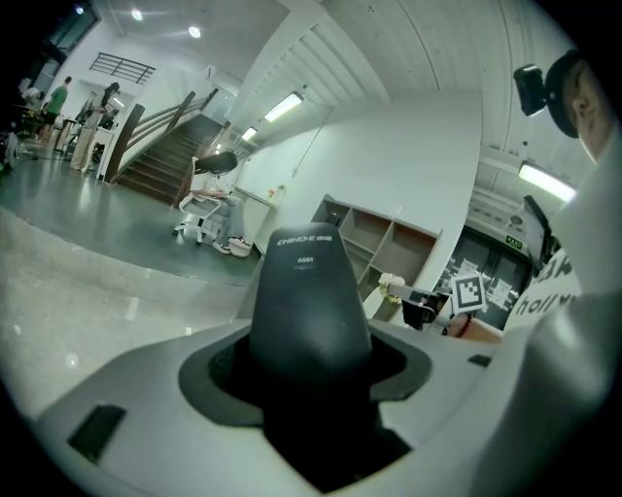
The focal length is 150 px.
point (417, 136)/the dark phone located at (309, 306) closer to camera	the dark phone located at (309, 306)
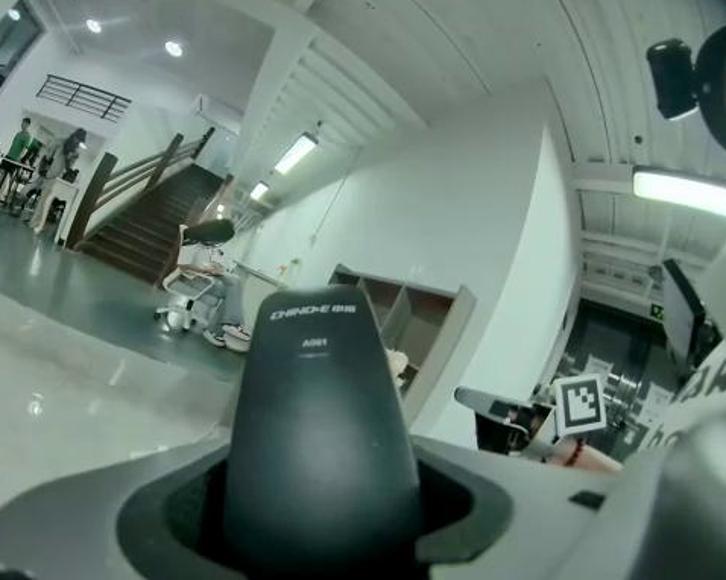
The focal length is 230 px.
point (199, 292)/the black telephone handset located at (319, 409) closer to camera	the black telephone handset located at (319, 409)
